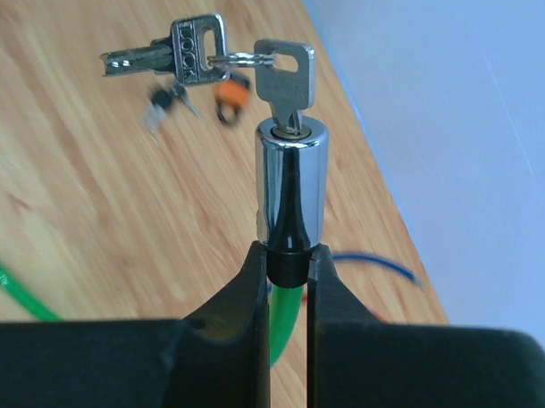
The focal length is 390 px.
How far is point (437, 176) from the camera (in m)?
0.62
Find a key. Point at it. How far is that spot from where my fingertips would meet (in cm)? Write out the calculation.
Where the fingertips would meet: pixel (295, 253), depth: about 14.9 cm
Key: pixel (284, 87), depth: about 10.6 cm
Forward = object depth - fingertip depth = 10.6 - 14.9 = -4.3 cm
Right of the fingertips: about -0.1 cm
Down from the fingertips: about -5.2 cm
Straight-line distance = sqrt(forward^2 + right^2 + down^2) = sqrt((-4.3)^2 + (-0.1)^2 + (-5.2)^2) = 6.7 cm
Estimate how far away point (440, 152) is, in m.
0.60
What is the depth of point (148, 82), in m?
0.46
